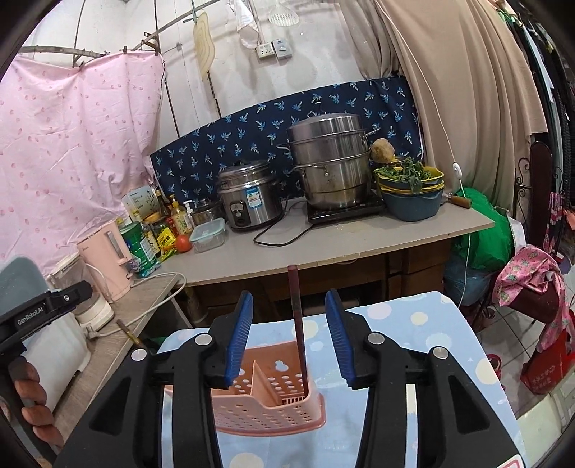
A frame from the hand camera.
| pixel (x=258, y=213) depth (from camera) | 0.871 metres |
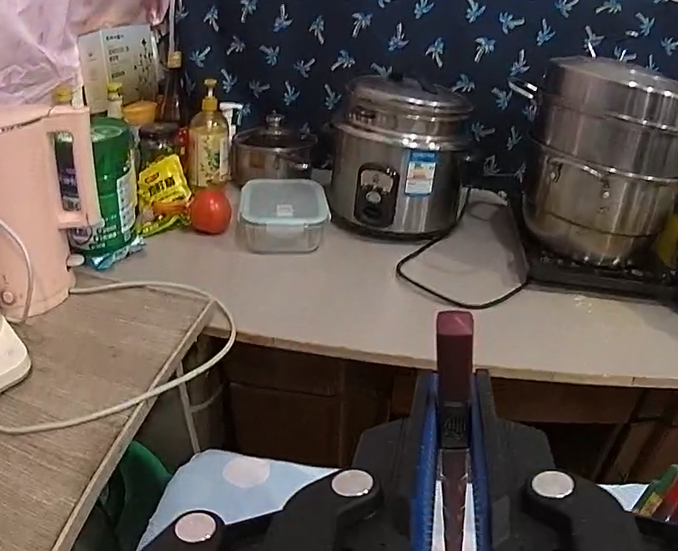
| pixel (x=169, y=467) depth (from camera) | 0.768 metres |
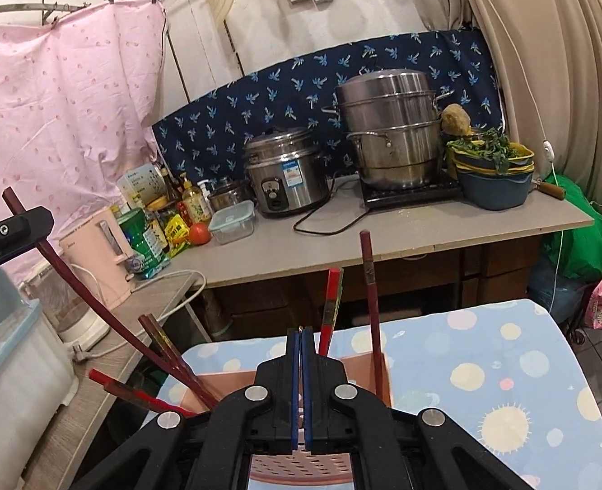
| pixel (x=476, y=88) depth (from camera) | 0.740 metres |
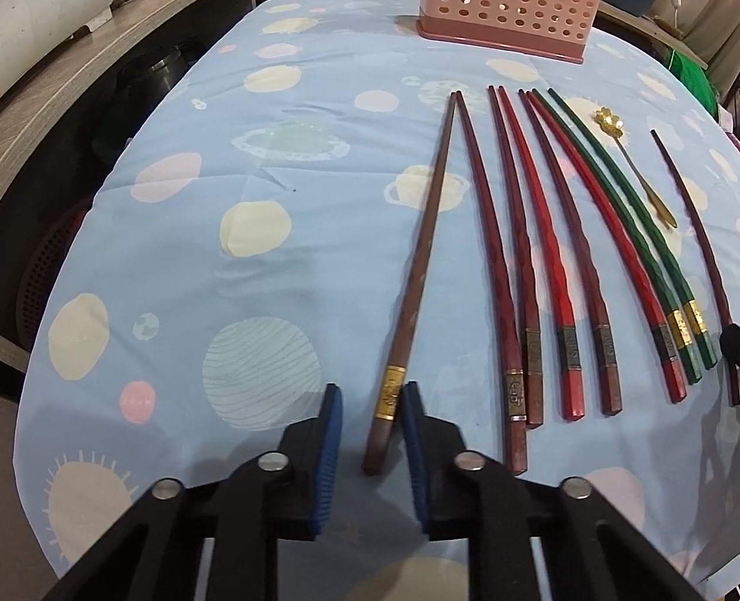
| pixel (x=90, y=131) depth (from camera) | 0.442 metres |
